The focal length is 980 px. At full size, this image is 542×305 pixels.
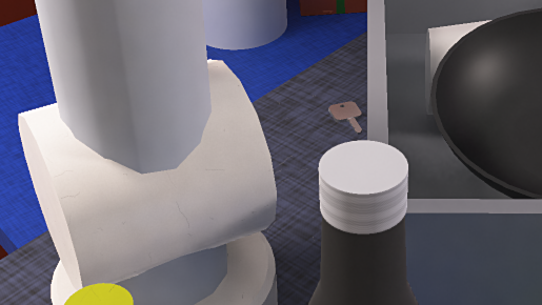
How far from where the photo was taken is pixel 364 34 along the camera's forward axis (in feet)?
2.83

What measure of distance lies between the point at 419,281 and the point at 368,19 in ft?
0.67

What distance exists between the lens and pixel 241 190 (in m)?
0.51

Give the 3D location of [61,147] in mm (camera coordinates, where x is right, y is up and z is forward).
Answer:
(-102, 2, 483)

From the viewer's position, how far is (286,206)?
67.4 centimetres

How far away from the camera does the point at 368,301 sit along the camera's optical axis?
0.34 meters

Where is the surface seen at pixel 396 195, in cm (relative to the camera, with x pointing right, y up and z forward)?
(4.1, -1.4, 31.9)

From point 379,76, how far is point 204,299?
6.56 inches

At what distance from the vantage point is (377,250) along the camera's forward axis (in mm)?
329

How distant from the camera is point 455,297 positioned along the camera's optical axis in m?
0.51

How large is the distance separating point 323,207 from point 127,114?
16.4cm

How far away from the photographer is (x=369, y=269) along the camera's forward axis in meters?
0.33

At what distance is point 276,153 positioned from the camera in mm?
726

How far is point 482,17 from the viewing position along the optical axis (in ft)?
2.76

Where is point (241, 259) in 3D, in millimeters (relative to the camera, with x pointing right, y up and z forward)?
(-18, -64, 581)
